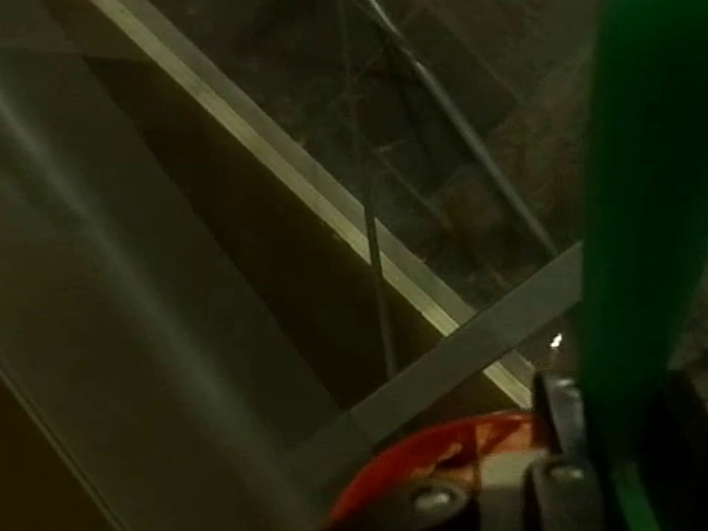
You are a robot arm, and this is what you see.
Question: What distance separates the spot at x=515, y=105 from the camera?
Answer: about 1018 millimetres

Question: Which is the closer of the two, the spot at x=419, y=495 or the spot at x=473, y=213?
Answer: the spot at x=419, y=495

Question: Depth of the spot at x=25, y=166 from the viewer?
Answer: about 358 millimetres

Question: The spot at x=555, y=204 vs the spot at x=71, y=401: how much deeper into the scene is the first?
Answer: about 659 millimetres

